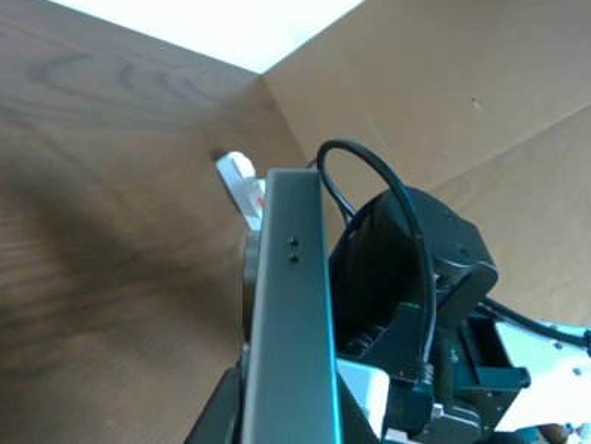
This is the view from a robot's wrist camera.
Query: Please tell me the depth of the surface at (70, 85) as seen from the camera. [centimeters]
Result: 50 cm
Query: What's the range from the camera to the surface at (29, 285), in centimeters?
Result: 34 cm
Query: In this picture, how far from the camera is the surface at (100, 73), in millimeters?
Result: 554 mm
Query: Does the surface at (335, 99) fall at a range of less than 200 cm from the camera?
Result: yes
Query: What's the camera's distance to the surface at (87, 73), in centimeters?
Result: 53 cm
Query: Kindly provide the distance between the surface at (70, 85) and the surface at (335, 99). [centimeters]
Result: 66 cm
